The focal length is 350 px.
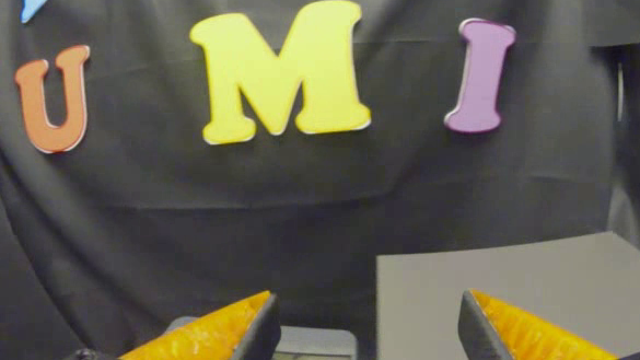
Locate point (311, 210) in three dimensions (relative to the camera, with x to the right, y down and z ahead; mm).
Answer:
(-21, 79, 797)

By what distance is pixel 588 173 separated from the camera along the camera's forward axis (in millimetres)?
659

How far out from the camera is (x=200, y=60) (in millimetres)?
691

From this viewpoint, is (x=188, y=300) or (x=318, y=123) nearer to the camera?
(x=318, y=123)

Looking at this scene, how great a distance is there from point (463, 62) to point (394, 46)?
0.157m

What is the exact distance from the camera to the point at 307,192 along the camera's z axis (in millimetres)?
781

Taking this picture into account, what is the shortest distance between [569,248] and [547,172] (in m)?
0.414

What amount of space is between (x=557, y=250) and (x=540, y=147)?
1.415 feet

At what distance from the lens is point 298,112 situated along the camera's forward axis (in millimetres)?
717

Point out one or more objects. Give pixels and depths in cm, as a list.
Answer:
- grey box [554, 288]: 30.3 cm

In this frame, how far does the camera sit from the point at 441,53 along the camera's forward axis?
0.667 m

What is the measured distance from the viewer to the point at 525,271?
1.144ft

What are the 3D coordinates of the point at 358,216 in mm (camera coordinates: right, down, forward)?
(86, 95, 802)

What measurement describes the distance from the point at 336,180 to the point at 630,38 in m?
0.724

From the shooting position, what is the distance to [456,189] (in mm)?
774

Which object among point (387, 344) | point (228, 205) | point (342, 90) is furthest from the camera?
point (228, 205)

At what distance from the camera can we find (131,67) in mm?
696

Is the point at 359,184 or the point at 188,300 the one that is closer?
the point at 359,184
